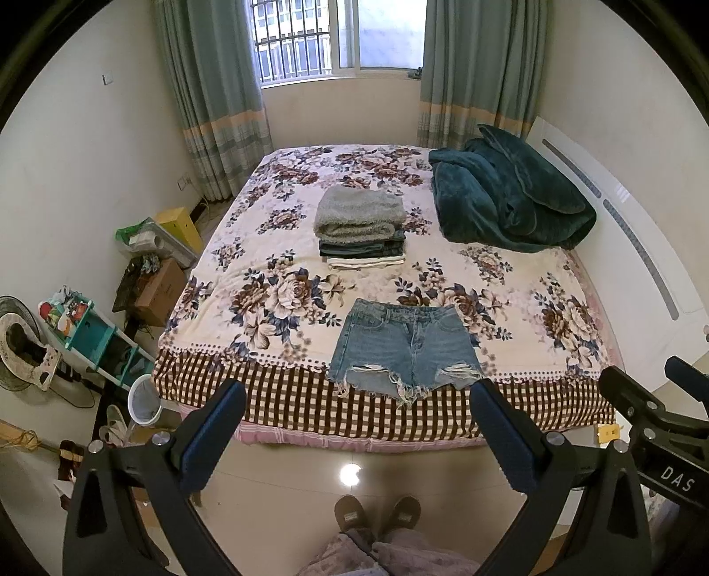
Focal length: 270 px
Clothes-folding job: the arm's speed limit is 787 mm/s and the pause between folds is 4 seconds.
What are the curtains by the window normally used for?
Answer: Blocking light and giving privacy
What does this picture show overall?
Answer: It shows a bedroom seen from above a gripper, with denim shorts and a stack of folded items laid out on a flowered bedspread.
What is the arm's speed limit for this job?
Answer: The arm's speed limit is 787 mm/s.
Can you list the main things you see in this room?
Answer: Bed, denim shorts, folded clothes, blanket, curtains, window, shelf, fan
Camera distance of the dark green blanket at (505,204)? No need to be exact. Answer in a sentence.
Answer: Looking through the camera, the dark green blanket at (505,204) is about 102 centimetres away.
